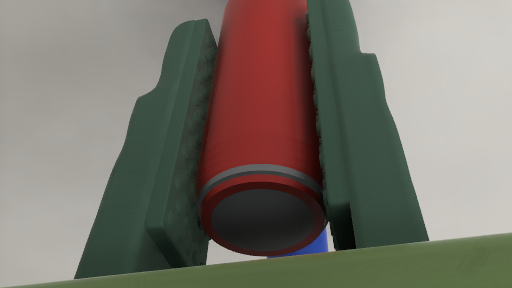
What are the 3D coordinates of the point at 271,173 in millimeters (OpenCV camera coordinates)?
(3, 5, 81)

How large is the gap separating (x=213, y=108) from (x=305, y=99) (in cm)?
2.0

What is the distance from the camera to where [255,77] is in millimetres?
99

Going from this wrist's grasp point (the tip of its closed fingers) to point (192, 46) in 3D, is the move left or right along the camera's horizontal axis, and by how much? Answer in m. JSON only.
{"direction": "left", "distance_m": 0.019}

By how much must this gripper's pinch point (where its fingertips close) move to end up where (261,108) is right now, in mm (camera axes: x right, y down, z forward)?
(-2, 32, -50)

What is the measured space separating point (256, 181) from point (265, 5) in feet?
0.199

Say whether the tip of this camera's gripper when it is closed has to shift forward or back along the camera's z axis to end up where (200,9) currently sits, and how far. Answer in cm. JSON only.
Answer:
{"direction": "forward", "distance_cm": 2.0}

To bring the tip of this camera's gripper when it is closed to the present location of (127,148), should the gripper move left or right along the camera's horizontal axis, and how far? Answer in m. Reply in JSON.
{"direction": "left", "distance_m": 0.029}

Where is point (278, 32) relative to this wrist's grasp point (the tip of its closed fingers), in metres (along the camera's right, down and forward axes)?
(0.003, 0.012, -0.028)

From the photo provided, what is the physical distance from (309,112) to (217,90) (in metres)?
0.022

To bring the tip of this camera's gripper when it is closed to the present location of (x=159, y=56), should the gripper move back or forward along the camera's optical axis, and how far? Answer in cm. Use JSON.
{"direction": "forward", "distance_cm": 3.4}

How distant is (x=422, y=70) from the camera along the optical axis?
0.578ft

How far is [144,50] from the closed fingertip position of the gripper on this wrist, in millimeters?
56

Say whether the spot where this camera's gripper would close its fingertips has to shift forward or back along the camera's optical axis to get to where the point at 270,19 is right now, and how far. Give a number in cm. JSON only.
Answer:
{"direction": "back", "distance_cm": 2.4}

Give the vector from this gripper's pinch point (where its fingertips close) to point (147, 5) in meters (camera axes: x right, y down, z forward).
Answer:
(-0.041, -0.010, 0.020)

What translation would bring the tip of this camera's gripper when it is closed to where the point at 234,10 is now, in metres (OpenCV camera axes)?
(-0.009, 0.002, -0.014)

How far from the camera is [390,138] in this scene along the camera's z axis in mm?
76

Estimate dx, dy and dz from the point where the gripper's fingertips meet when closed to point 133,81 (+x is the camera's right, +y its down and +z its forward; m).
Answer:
(-0.052, 0.014, 0.043)

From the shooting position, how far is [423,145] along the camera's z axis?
20.4 centimetres

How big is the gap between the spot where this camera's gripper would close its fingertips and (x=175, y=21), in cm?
4.0
